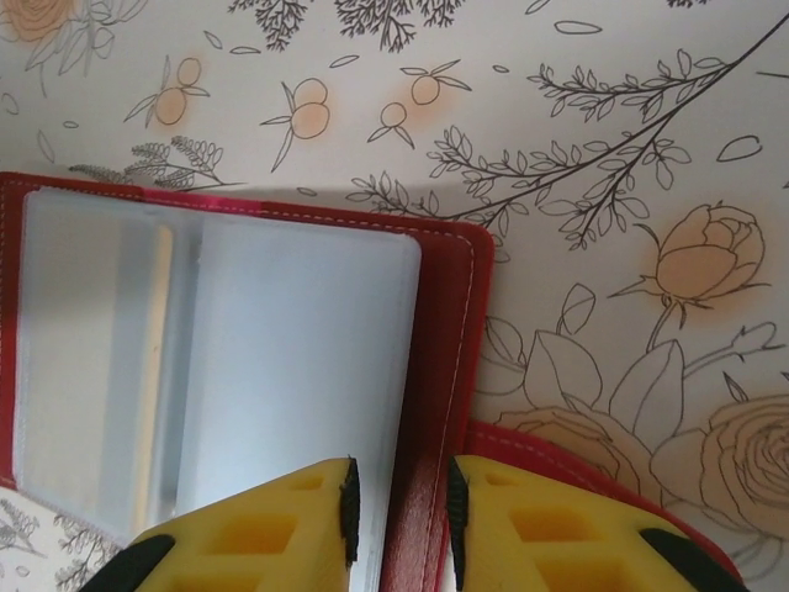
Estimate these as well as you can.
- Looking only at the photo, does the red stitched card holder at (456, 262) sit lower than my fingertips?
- No.
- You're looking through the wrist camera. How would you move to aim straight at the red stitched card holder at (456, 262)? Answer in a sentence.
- It needs 12 millimetres right and 35 millimetres up.
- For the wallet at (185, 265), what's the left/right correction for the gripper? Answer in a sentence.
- I'd say 56 millimetres left.
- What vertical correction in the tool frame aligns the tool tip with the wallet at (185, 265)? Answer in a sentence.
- The wallet at (185, 265) is 26 millimetres up.
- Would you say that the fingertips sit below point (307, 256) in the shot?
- Yes.
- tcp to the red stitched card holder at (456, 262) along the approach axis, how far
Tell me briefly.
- About 27 millimetres, forward only.
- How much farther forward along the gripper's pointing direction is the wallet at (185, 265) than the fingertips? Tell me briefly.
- The wallet at (185, 265): 47 millimetres.
